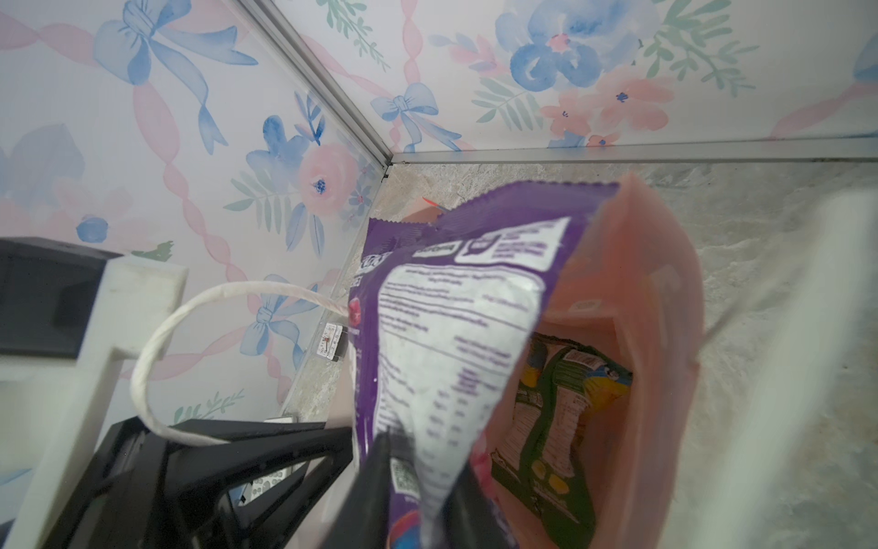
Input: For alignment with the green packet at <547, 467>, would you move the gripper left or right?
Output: Right
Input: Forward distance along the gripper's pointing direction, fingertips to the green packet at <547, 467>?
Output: 9.5 cm
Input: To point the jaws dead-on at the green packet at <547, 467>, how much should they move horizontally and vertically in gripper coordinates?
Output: 10.9 cm to the right, 15.7 cm down
